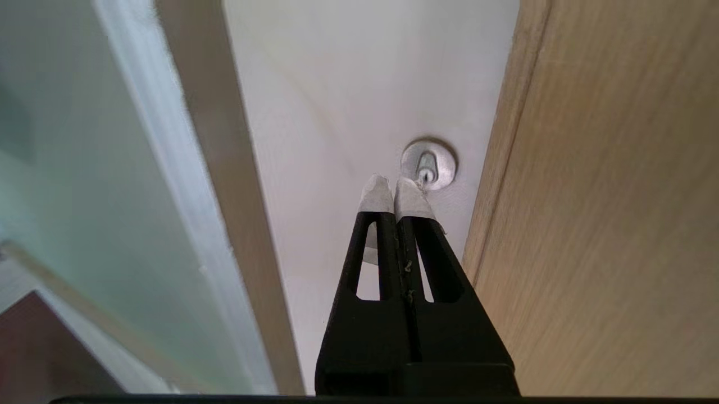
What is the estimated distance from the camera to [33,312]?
2.073 feet

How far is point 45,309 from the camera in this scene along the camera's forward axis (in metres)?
0.653

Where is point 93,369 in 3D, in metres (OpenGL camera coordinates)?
(-0.561, -0.351, -0.759)

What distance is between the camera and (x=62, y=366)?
697 mm

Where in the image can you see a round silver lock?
(428, 164)

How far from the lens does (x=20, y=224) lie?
583 mm

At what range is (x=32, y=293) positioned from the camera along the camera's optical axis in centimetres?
62.5

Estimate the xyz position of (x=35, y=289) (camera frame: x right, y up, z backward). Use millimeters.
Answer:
(-560, -149, -623)

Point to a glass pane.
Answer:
(68, 168)

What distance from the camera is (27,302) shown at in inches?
24.36

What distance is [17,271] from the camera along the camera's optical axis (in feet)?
1.936

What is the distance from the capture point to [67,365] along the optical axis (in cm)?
70.5
